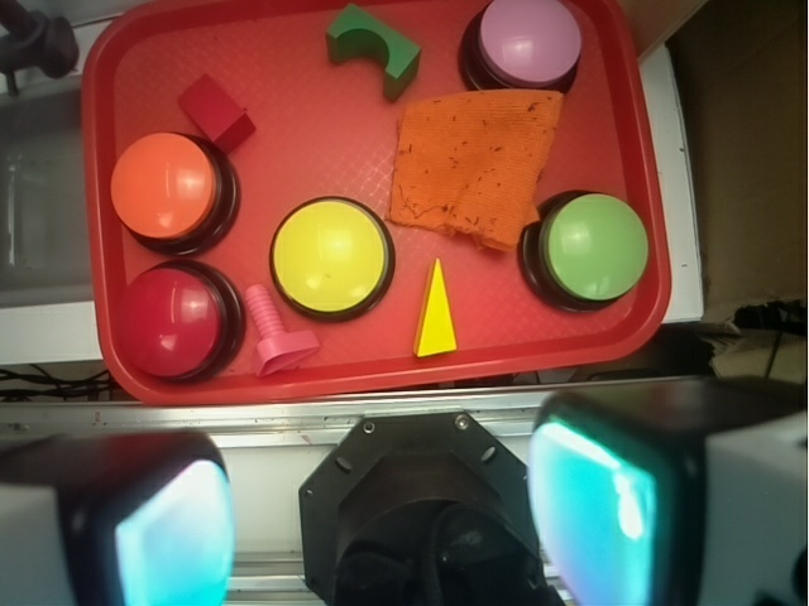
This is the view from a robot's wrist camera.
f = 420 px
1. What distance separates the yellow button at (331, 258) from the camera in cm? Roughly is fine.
27 cm.
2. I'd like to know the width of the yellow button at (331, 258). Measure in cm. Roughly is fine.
8 cm.
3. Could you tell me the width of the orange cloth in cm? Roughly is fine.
10 cm.
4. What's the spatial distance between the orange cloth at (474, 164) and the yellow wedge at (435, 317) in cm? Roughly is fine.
10 cm.
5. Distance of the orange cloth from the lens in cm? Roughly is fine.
27 cm.
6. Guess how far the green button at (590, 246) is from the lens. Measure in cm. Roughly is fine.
27 cm.
